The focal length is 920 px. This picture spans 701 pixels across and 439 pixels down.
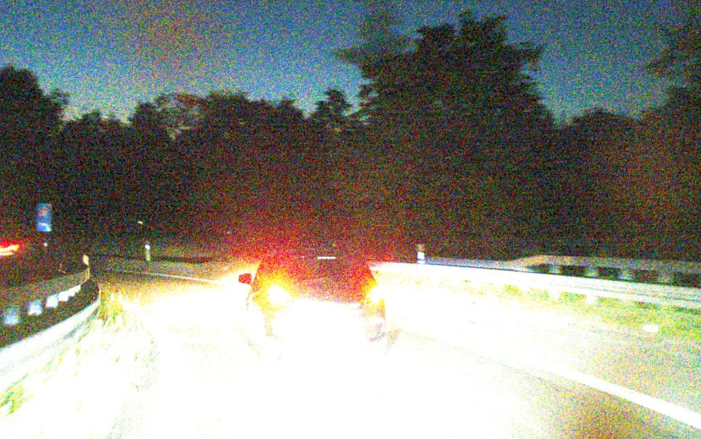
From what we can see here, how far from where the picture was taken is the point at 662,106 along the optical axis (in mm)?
63977

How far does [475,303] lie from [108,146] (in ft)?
148

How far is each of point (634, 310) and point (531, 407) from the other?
7765mm

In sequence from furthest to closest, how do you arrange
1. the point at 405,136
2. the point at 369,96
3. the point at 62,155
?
the point at 62,155, the point at 369,96, the point at 405,136

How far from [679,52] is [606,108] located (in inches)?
2126

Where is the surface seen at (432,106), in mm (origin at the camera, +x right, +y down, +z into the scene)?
(2844, -3746, 31992)

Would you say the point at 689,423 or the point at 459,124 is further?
the point at 459,124

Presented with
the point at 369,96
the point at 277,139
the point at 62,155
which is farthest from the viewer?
the point at 62,155

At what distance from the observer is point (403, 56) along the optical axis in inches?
1258

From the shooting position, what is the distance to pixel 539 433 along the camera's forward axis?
8086 mm

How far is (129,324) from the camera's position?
1425 centimetres

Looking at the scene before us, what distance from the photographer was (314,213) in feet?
257

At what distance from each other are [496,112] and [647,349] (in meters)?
19.9

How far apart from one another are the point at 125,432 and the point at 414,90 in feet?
80.0

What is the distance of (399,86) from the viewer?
1286 inches

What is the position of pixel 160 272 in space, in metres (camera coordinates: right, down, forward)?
(-8.18, 2.16, 39.57)

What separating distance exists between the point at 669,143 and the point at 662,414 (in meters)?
50.2

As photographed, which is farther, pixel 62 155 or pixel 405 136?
pixel 62 155

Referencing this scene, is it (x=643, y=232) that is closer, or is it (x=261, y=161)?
(x=261, y=161)

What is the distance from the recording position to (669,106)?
6358 centimetres

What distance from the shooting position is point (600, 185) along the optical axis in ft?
191

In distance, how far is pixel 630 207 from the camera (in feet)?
191

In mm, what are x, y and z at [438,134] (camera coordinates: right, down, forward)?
(3061, -2821, 32066)
